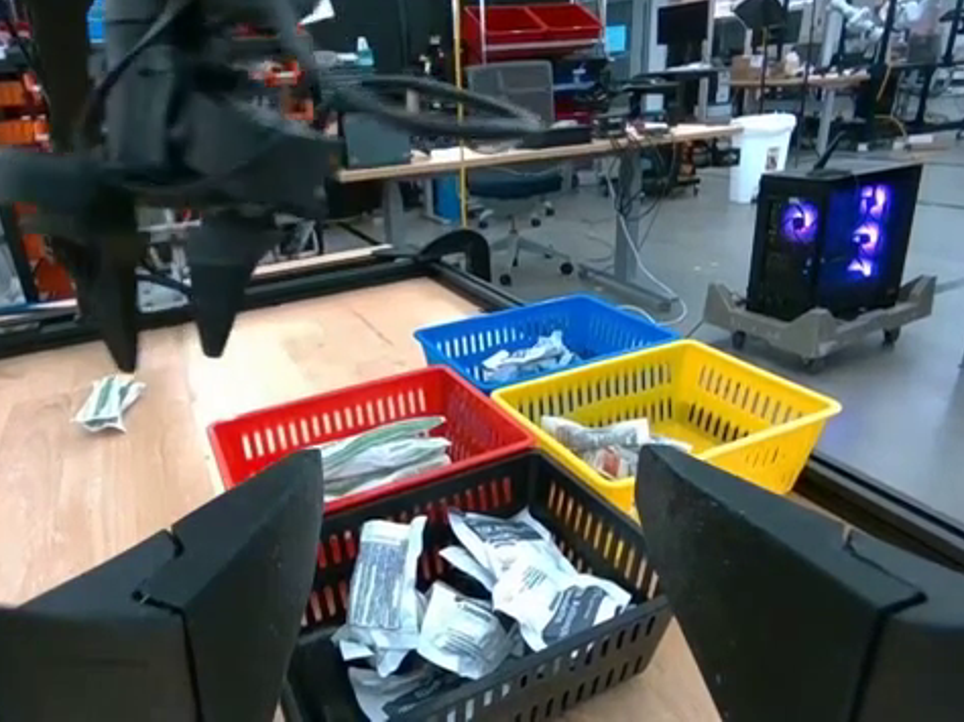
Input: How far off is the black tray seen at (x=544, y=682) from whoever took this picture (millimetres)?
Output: 237 mm.
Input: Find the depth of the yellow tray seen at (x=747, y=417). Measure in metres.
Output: 0.388 m.
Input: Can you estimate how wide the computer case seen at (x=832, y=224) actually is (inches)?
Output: 22.7 in.
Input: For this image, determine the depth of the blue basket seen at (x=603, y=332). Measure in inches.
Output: 19.8 in.
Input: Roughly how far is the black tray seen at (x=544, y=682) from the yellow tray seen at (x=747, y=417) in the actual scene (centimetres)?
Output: 22.8 cm.
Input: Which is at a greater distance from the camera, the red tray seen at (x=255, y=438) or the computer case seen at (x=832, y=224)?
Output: The computer case.
